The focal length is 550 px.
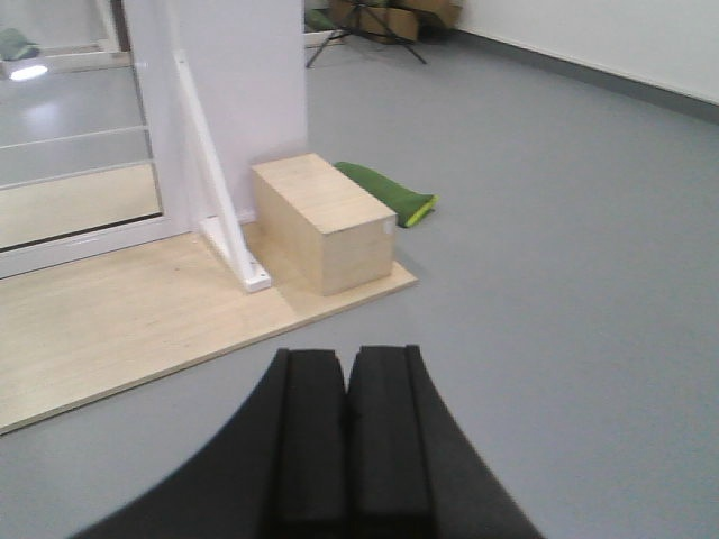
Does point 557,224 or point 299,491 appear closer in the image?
point 299,491

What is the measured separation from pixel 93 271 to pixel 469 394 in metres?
1.07

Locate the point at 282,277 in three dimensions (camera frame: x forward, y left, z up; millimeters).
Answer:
(1564, 175, -84)

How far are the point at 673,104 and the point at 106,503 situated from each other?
3451mm

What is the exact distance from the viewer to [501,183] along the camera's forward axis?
7.304 feet

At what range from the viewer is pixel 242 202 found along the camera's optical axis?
180.1 cm

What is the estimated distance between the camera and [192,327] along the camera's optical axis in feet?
4.51

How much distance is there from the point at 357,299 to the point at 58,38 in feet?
3.22

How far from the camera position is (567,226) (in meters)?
1.95

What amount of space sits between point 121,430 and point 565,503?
34.83 inches

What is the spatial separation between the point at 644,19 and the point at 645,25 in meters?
0.03

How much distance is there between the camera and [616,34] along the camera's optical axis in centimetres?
334.6

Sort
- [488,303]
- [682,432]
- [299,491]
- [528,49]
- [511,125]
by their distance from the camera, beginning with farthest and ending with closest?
1. [528,49]
2. [511,125]
3. [488,303]
4. [682,432]
5. [299,491]

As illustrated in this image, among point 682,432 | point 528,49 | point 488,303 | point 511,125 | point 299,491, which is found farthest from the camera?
point 528,49

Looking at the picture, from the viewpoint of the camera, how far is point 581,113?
300.8 centimetres

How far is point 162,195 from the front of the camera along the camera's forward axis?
165.3 cm

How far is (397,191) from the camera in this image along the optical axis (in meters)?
1.98

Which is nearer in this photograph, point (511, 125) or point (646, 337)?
point (646, 337)

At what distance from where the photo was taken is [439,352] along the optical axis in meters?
1.37

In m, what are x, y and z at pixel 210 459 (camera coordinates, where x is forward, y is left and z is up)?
(0.097, 0.023, -0.037)

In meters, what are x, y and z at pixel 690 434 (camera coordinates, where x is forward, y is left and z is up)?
(1.211, -0.758, -0.406)

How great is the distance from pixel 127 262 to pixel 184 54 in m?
0.61
